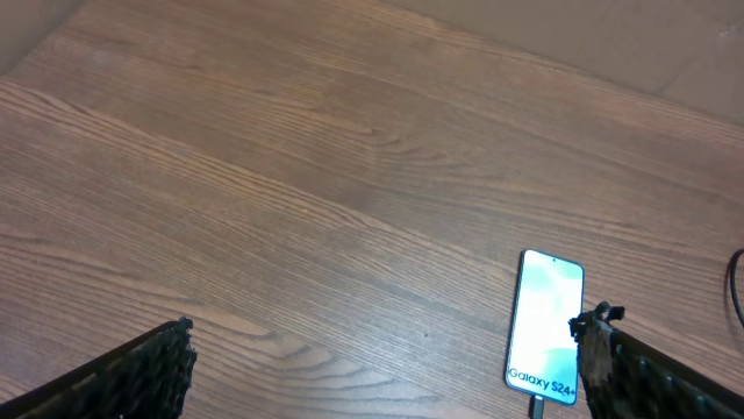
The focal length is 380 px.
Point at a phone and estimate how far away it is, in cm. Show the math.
Location: (543, 349)
Opposite edges: (539, 394), (558, 257)
Size in pixels = sqrt((558 - 539)^2 + (394 - 257)^2) = 138 px
True size ≈ 15.5 cm
Distance from the camera = focal length * true size / size in pixels = 380 * 15.5 / 138 = 42.7 cm
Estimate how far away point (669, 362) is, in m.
0.071
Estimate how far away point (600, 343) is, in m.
0.087
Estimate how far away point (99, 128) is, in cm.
46.5
